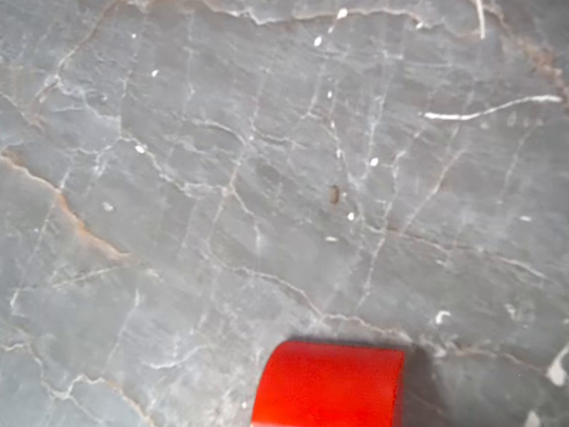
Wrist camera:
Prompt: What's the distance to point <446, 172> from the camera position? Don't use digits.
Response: One hundred twenty millimetres

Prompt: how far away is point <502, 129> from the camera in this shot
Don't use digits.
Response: One hundred sixteen millimetres

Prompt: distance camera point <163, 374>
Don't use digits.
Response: One hundred forty-one millimetres

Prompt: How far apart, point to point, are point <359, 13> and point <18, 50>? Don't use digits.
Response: One hundred fifteen millimetres

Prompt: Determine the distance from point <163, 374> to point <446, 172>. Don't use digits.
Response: Ninety-one millimetres

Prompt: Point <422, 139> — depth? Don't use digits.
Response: One hundred twenty-three millimetres

